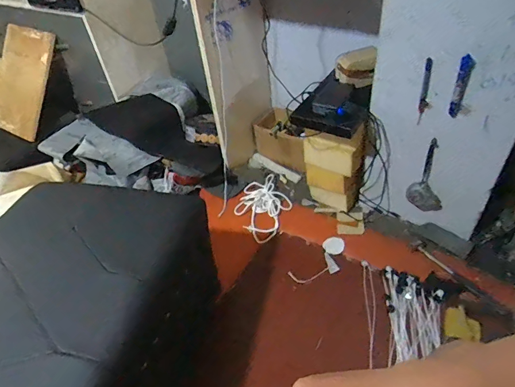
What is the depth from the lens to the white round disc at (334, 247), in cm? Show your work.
Opposite edges: (321, 245), (345, 245)
Real size across the line of sight: about 6.9 cm
Apparent size = 345 - 321 = 24 px
Focal length: about 380 px
Depth = focal length * real size / apparent size = 380 * 6.9 / 24 = 109.2 cm
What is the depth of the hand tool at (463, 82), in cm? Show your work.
Opposite edges: (470, 54), (454, 118)
Real size across the line of sight: about 15.4 cm
Apparent size = sqrt((470 - 454)^2 + (118 - 54)^2) = 66 px
Depth = focal length * real size / apparent size = 380 * 15.4 / 66 = 88.7 cm
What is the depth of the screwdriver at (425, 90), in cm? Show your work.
Opposite edges: (430, 57), (419, 123)
Real size across the line of sight: about 15.9 cm
Apparent size = sqrt((430 - 419)^2 + (123 - 57)^2) = 67 px
Depth = focal length * real size / apparent size = 380 * 15.9 / 67 = 90.2 cm
